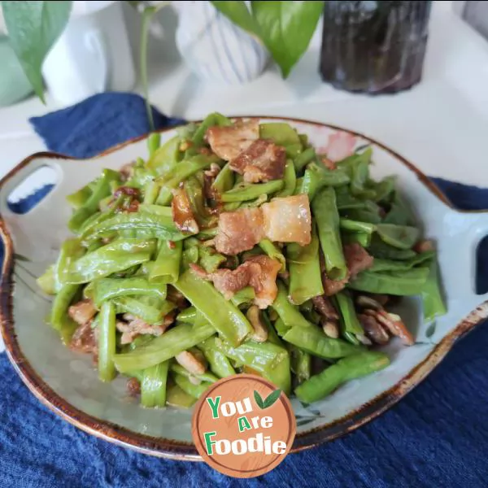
The camera sees the sliced green bean at pixel column 163, row 346 at a depth of 350 mm.
The camera sees the browned pork slice at pixel column 246, row 277 at a depth of 342 mm.
The camera sees the green bean at pixel column 137, row 227 at a depth of 369 mm.
The camera sees the fatty pork piece at pixel column 265, row 224 at a depth of 350 mm.
The camera sees pixel column 62, row 267 at a depth of 385 mm.
The camera sees pixel column 301, row 267 at a depth of 348 mm.
